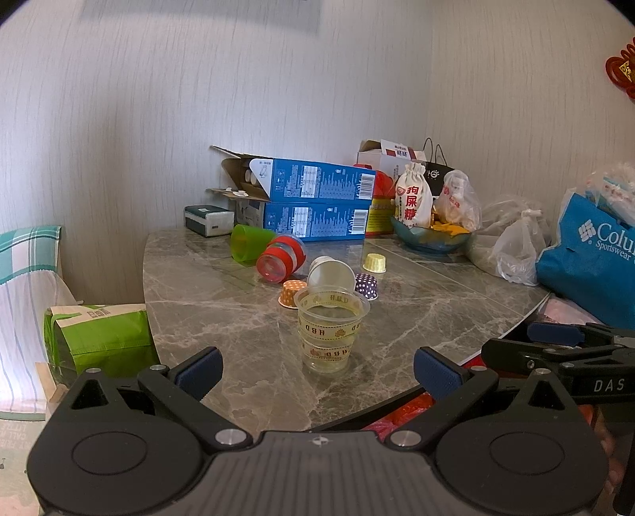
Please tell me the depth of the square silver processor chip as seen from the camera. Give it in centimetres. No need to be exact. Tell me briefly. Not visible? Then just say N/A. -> N/A
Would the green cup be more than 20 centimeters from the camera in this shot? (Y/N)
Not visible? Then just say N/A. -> Y
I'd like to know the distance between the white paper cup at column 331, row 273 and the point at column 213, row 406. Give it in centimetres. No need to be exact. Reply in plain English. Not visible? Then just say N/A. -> Straight-line distance, the white paper cup at column 331, row 273 to the point at column 213, row 406: 25 centimeters.
